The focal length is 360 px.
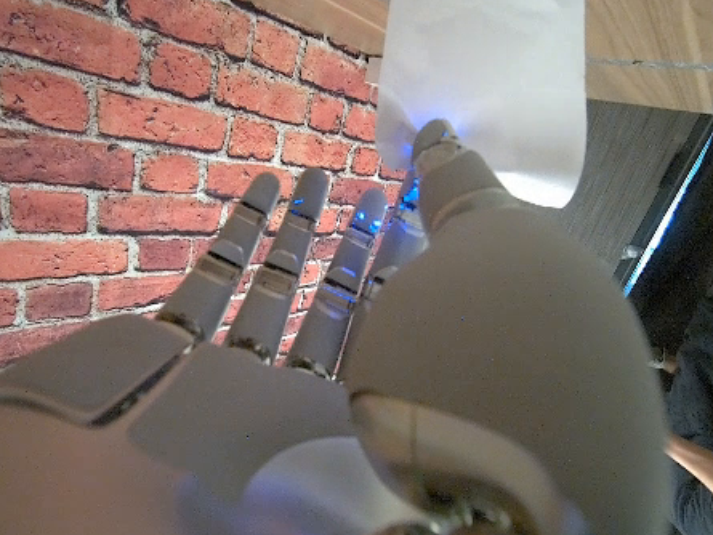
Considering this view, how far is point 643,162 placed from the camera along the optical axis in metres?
1.566

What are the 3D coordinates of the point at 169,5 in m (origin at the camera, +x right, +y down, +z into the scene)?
(-0.249, -0.319, 0.468)

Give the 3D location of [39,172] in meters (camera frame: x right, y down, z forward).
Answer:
(-0.410, -0.113, 0.437)

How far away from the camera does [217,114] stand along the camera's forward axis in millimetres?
563

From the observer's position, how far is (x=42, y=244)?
18.42 inches

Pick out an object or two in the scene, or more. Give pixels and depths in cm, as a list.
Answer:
- paper (487, 79): 13.9 cm

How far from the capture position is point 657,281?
1528mm

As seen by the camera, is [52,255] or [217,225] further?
[217,225]

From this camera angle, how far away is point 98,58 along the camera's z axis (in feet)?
1.430

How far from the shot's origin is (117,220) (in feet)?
1.708

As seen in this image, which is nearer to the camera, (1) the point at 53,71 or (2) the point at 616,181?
(1) the point at 53,71

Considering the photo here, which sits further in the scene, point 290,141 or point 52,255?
point 290,141

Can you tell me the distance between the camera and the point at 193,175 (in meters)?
0.573

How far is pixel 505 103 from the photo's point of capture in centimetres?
13.9

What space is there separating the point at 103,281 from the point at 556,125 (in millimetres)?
630

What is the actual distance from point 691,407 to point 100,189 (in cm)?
150.4

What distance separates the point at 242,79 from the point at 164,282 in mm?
345

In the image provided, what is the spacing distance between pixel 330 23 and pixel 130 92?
29.9cm
